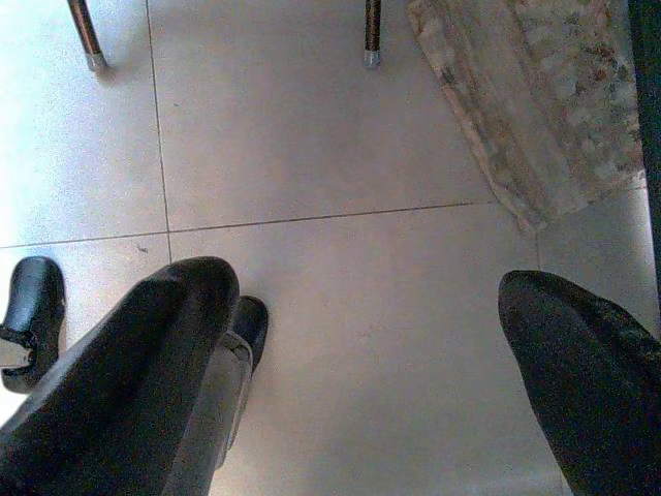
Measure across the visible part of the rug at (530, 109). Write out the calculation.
Actual size ≈ 29.9 cm
Edges: (456, 117), (636, 98)
Apparent size = sqrt((636 - 456)^2 + (117 - 98)^2) = 181 px
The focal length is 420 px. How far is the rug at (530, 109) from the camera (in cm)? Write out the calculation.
Distance = focal length * actual size / apparent size = 420 * 29.9 / 181 = 69.4 cm
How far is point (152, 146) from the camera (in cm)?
61.1
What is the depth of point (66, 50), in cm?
59.4
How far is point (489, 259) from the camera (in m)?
0.67
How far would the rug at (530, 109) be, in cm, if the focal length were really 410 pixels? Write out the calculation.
Distance = focal length * actual size / apparent size = 410 * 29.9 / 181 = 67.7 cm
